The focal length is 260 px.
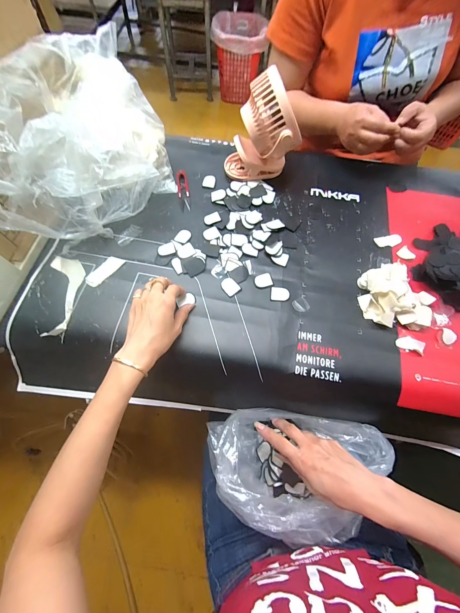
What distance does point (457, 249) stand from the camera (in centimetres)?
46.1

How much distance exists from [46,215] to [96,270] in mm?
110

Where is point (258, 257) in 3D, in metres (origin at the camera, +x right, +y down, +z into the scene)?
(0.052, -0.090, 0.465)

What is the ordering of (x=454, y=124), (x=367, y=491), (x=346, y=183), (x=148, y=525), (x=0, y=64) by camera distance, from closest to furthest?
(x=367, y=491), (x=0, y=64), (x=346, y=183), (x=148, y=525), (x=454, y=124)

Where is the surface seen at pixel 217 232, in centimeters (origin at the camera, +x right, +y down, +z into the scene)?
(-2.4, -13.9, 48.5)

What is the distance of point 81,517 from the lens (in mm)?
282

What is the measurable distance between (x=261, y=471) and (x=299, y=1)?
817mm

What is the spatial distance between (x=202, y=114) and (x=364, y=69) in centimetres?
165.7

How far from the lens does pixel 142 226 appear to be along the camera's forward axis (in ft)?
1.609

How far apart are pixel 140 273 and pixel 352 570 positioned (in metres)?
0.468

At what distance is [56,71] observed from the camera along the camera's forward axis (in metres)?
0.440

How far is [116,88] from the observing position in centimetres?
46.9

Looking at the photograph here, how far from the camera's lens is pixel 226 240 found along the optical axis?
47.6 cm

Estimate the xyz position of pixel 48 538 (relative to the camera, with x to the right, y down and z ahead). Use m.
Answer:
(-0.178, 0.227, 0.251)

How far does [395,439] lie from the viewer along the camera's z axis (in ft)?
1.537

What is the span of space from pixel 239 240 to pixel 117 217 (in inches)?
8.94

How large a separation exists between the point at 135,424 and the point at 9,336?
2.376 feet

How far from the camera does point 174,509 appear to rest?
943 millimetres

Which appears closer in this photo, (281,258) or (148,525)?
(281,258)

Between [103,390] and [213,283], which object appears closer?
[103,390]

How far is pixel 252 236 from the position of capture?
48.2cm

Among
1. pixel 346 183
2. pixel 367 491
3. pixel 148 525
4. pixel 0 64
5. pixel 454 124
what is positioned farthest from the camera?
pixel 454 124

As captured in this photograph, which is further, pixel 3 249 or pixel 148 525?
pixel 148 525
